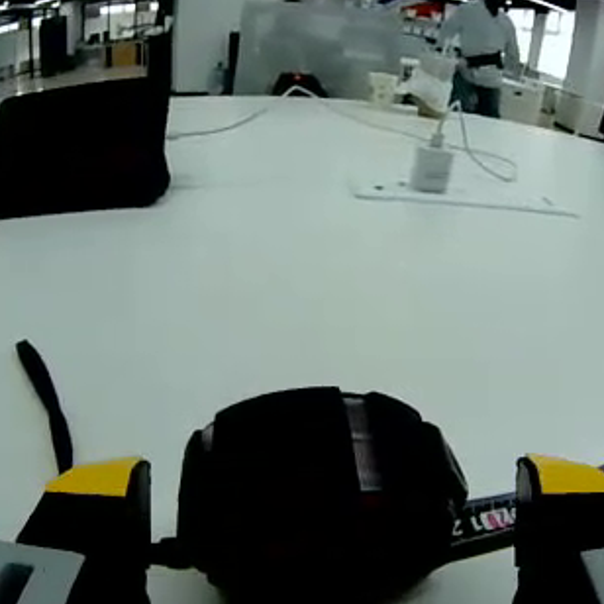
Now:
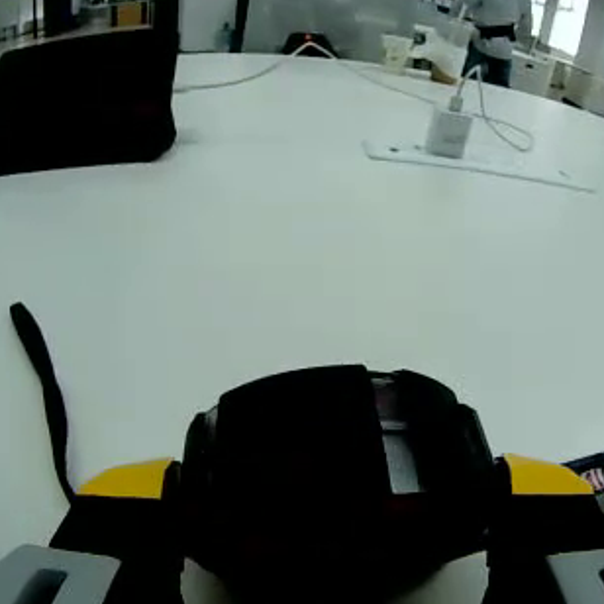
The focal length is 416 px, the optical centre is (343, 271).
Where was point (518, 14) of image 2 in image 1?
[503, 42]
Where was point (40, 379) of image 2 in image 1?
[46, 410]
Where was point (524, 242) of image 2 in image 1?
[506, 270]
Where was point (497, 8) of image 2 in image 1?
[483, 38]
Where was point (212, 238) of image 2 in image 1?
[205, 278]
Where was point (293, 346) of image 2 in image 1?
[281, 377]
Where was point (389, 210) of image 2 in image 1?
[374, 247]
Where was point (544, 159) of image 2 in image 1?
[528, 188]
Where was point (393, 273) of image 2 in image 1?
[376, 307]
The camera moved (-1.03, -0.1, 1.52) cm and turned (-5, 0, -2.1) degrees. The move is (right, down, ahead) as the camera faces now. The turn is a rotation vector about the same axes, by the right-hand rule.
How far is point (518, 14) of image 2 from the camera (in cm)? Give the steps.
Same point in image 1: (503, 42)
Lens distortion: too large to triangulate
Depth by eye ≈ 241.8 cm
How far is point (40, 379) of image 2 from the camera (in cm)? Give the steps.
Same point in image 1: (46, 410)
Lens distortion: too large to triangulate
Depth by eye ≈ 16.6 cm
